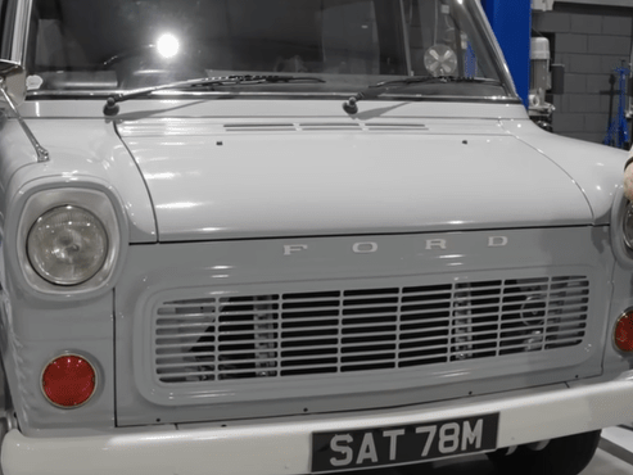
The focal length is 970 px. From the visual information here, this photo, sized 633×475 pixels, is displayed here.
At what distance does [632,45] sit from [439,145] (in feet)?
43.0

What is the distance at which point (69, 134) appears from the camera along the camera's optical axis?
9.38 ft

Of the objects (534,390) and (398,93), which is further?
(398,93)

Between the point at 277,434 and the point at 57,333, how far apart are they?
24.3 inches

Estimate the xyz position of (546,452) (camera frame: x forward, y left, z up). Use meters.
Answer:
(3.57, -0.85, -0.79)

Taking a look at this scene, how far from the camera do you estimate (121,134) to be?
2.88 m

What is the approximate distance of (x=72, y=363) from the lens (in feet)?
7.95

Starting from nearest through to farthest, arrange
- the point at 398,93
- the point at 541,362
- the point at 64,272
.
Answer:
the point at 64,272
the point at 541,362
the point at 398,93

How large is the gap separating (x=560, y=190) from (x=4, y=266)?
160cm

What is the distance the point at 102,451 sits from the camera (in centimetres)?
238

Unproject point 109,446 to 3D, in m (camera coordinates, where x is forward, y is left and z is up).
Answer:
(2.39, 0.51, -0.52)

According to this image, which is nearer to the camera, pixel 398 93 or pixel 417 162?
pixel 417 162

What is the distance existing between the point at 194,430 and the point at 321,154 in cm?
90

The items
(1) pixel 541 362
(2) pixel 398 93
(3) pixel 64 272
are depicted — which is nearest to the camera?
(3) pixel 64 272

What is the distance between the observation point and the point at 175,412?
2515 mm

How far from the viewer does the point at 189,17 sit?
333cm

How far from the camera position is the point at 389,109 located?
3.36 m

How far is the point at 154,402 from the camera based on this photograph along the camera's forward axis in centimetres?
249

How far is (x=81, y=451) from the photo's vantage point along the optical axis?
93.3 inches

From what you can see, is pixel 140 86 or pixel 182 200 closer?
pixel 182 200

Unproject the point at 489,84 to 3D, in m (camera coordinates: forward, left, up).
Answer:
(3.66, -0.65, 0.58)

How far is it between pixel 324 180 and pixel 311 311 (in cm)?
37

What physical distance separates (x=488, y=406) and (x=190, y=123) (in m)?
1.24
